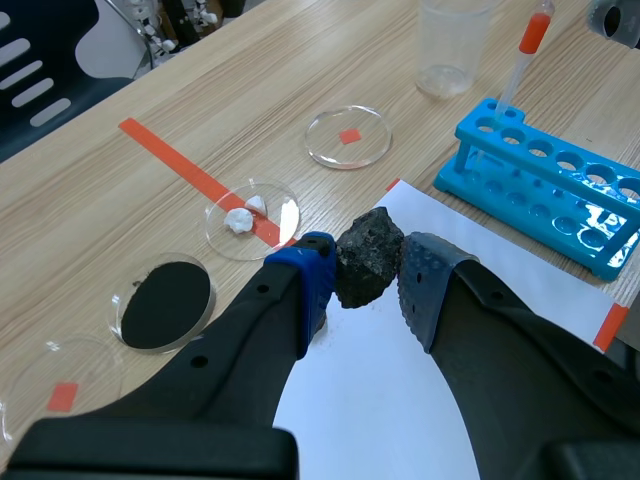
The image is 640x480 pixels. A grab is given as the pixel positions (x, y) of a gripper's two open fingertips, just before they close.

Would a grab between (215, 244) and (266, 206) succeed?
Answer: No

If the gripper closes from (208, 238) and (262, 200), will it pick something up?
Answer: No

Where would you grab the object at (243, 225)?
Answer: [[207, 216], [274, 231]]

